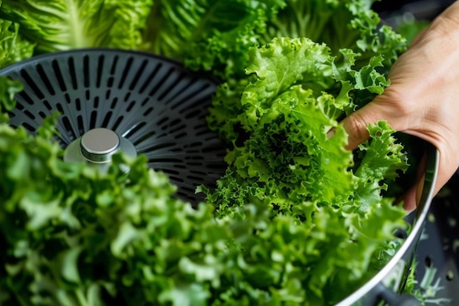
**What depth does the camera see the metal knob at x=99, y=148 at? Use mm.**
~721 millimetres.

**i need the depth for the black perforated strainer at x=125, y=107
Use mm.**
~802 millimetres.

**From where this photo was taken, how far away is the spot at x=158, y=85? Use mm.**
~837 millimetres.

**Report the depth value at the spot at x=149, y=109. Use mm.**
~811 millimetres.

**How long would a straight line from the metal knob at x=99, y=148 to the black perforated strainer at x=125, y=107 be? Use mm.**
~88 millimetres.

**Give the depth of the spot at x=298, y=169 relative to the camera. Use mm.**
~740 millimetres.

**What depth would a depth sensor at the camera report for the spot at x=95, y=16? Use mm.**
~886 millimetres.

